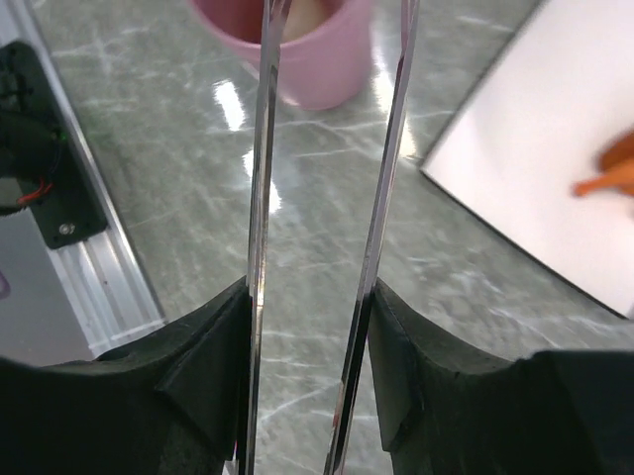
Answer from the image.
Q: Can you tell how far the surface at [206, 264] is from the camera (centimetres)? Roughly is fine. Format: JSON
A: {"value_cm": 39}
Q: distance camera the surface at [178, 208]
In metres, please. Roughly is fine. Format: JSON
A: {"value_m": 0.38}
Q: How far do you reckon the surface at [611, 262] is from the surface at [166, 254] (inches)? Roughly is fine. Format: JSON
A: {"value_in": 16}
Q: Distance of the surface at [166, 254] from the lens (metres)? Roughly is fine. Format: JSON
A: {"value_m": 0.39}
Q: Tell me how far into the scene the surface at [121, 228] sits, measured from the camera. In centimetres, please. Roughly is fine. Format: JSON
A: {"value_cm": 39}
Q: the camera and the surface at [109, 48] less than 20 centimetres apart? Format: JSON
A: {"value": false}
